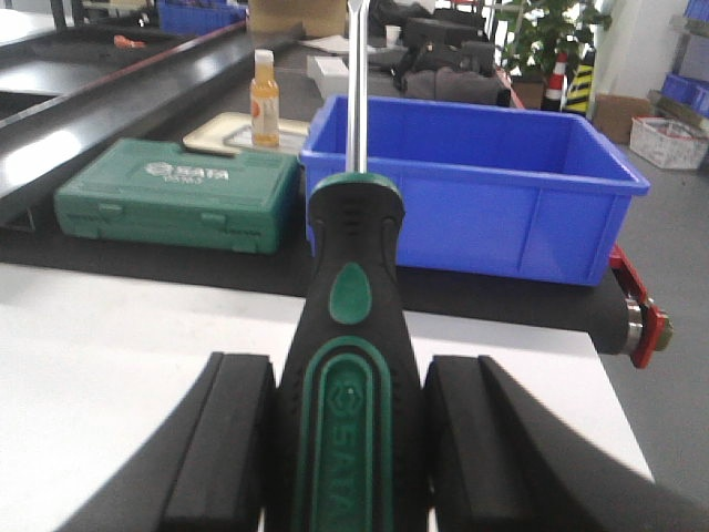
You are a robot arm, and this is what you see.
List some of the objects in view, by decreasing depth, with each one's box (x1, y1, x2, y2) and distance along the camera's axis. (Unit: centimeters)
- white box: [307, 55, 349, 99]; 165.9 cm
- beige plastic tray: [183, 112, 309, 155]; 132.0 cm
- green tool case: [54, 139, 299, 254]; 85.6 cm
- red metal clamp: [609, 244, 672, 369]; 78.0 cm
- blue plastic bin: [301, 96, 649, 285]; 76.0 cm

